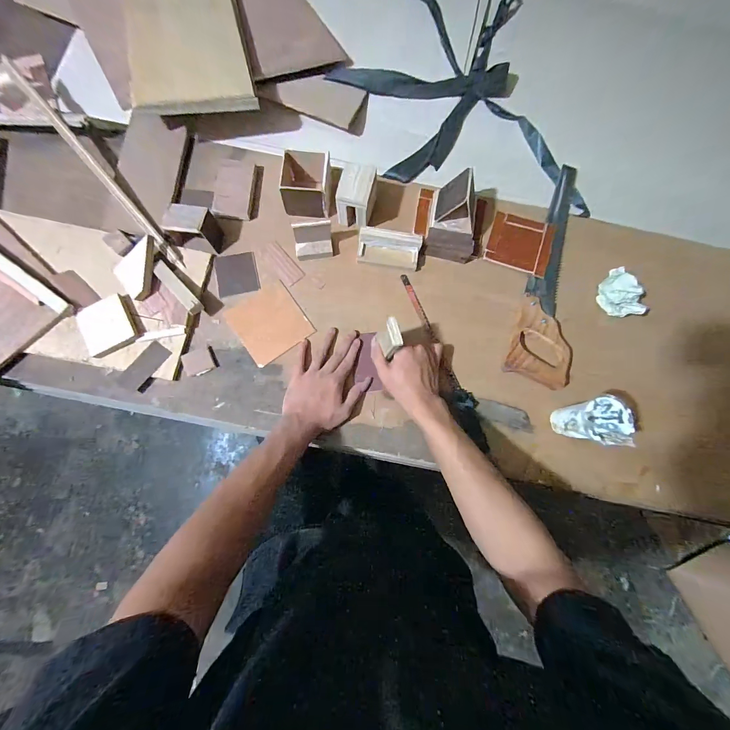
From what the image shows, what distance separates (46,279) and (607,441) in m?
0.840

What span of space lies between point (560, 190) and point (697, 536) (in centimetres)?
150.4

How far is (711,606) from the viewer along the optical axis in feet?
4.448

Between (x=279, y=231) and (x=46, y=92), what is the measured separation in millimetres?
487

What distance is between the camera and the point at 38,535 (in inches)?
48.28

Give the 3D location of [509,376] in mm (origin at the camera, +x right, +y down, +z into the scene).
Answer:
(246, 19, 565)

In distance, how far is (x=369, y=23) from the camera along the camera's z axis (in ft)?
2.028

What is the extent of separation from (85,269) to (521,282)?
2.316ft

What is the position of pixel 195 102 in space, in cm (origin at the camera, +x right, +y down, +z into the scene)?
(-25.7, -40.0, 50.6)

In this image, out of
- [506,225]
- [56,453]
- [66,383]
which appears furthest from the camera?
[56,453]

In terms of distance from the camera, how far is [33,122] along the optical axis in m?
0.587

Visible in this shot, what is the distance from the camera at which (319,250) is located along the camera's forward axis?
558 millimetres

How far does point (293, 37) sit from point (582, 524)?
177.4cm

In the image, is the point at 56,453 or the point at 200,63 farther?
the point at 56,453

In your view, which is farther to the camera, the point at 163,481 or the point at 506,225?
the point at 163,481

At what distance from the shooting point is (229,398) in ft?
1.697

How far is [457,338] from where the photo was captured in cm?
59.5

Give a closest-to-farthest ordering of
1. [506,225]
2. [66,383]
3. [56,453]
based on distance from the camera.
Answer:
[66,383], [506,225], [56,453]

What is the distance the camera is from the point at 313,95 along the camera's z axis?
610mm

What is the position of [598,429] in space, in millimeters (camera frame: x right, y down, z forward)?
(324, 90, 460)

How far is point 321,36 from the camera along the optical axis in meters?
0.607

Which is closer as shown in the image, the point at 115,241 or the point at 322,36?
the point at 115,241

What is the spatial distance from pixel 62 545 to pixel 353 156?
1632 millimetres
